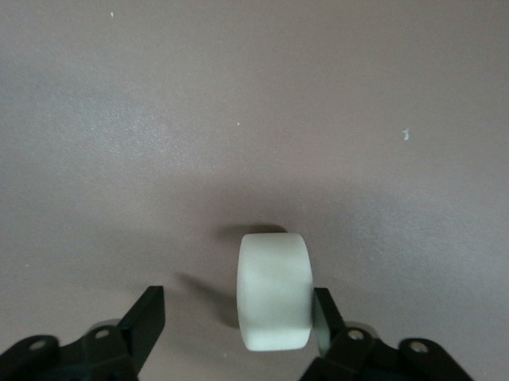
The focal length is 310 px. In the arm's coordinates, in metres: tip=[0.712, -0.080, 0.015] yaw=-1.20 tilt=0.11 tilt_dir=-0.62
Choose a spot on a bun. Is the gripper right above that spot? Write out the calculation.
Bun: pixel (272, 290)
Spot straight below the gripper: (237, 310)
Offset right in the picture ≈ 0.016 m
Offset up in the picture ≈ 0.019 m
Picture right, in the arm's axes = (cos(yaw), sin(yaw)) = (cos(-1.20), sin(-1.20)) = (0.362, -0.932)
Picture up, in the arm's axes = (-sin(yaw), cos(yaw)) = (0.932, 0.362)
Move = offset right · picture right + offset up · picture up = 0.016 · (0.362, -0.932) + 0.019 · (0.932, 0.362) = (0.024, -0.008) m
New position = tip + move = (0.712, -0.080) + (0.024, -0.008) = (0.736, -0.088) m
Length of the move = √(0.024² + (-0.008)²) = 0.025 m
Lined up (within 0.02 m)? 0.025 ≥ 0.02, so no
